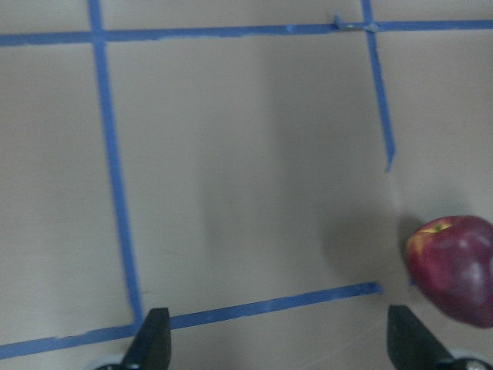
Is the red apple less than 90 mm from the gripper's fingertips? True or false?
Answer:
false
